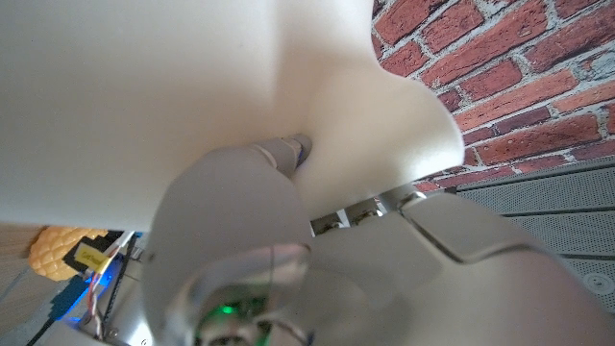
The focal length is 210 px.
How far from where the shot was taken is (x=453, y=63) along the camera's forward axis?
1.370ft

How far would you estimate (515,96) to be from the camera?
425mm

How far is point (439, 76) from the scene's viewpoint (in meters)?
0.445

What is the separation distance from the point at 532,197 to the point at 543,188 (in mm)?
55

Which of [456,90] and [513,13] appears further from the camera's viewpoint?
[456,90]

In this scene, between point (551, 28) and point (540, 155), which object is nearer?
point (551, 28)

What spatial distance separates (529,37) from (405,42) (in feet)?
0.604

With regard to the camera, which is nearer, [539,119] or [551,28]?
[551,28]

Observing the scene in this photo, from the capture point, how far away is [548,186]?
3.459 ft

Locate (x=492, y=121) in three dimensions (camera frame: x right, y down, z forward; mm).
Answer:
(432, -119, 487)

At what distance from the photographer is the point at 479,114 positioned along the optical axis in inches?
18.99

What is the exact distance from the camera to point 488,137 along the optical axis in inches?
20.75

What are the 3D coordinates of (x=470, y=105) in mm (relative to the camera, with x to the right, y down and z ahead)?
(371, -149, 473)

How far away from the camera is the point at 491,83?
1.379 ft

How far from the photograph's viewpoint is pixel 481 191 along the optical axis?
124.9 centimetres

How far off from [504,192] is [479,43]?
1158mm

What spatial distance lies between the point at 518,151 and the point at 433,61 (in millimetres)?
311
